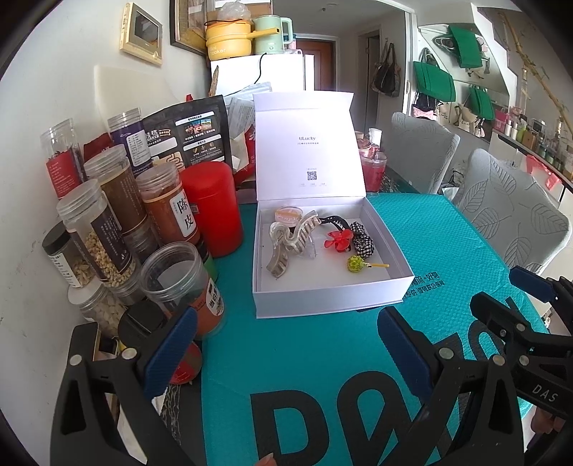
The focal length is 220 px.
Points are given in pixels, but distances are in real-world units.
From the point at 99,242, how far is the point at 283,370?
256 millimetres

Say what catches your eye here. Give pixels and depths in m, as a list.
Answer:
- red flower clip (337, 240): 0.370 m
- small round orange tin (288, 215): 0.409 m
- green ball pin (355, 264): 0.333 m
- black pouch (186, 136): 0.360 m
- white gift box (322, 298): 0.272 m
- checked bow (362, 240): 0.369 m

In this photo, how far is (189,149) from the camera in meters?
0.37

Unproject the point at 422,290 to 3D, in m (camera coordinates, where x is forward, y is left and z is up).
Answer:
(0.310, -0.228, -0.080)

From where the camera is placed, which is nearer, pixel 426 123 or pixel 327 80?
pixel 426 123

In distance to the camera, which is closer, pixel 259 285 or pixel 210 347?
pixel 210 347

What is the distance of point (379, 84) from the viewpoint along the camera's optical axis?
1.69 m

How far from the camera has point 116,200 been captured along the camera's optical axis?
0.20 metres

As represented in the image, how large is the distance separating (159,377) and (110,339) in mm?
288

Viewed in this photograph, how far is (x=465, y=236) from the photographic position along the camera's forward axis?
39.7 cm

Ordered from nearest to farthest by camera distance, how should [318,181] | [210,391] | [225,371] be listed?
[210,391]
[225,371]
[318,181]

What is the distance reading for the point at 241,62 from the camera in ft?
2.53

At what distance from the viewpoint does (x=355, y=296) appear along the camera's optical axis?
0.905 feet

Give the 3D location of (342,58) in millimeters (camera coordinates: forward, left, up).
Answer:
(2531, -929, 2968)

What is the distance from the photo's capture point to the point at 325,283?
0.34 m

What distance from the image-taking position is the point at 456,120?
1542 mm

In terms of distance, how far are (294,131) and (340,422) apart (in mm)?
512

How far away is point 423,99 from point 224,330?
2.26 meters
